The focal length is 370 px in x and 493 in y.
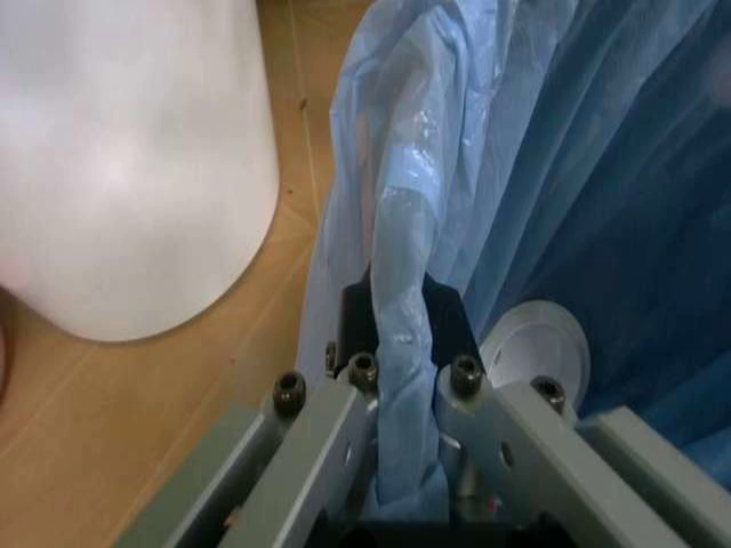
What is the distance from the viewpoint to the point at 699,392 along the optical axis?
0.200m

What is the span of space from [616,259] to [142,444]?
454 millimetres

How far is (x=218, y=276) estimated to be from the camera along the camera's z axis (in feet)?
1.439

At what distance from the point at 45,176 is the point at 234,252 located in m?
0.194

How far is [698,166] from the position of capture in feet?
0.597

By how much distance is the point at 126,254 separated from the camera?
1.124ft

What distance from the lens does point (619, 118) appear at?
7.20 inches

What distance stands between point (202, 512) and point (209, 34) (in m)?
0.300

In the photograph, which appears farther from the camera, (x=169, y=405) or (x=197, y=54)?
(x=169, y=405)

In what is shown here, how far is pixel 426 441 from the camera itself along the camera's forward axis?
92 mm

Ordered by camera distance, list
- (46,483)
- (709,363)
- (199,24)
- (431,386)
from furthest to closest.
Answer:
1. (46,483)
2. (199,24)
3. (709,363)
4. (431,386)

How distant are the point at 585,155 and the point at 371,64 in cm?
13.5

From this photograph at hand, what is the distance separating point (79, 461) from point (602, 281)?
0.501 m

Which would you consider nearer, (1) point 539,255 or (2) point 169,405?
(1) point 539,255

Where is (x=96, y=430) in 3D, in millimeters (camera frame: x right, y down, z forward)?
(-290, 126, 406)

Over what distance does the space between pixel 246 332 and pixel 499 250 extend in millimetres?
322

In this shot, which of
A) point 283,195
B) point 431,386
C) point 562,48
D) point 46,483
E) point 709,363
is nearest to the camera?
point 431,386

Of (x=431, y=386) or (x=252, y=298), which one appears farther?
(x=252, y=298)

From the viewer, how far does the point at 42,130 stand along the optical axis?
246 mm

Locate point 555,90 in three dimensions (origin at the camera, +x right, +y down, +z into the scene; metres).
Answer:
(0.093, -0.067, 0.179)

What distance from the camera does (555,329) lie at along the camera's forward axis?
0.886 feet

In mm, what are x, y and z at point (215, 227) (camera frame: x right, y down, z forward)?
(-155, -39, 395)

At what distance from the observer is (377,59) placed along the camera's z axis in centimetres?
12.5
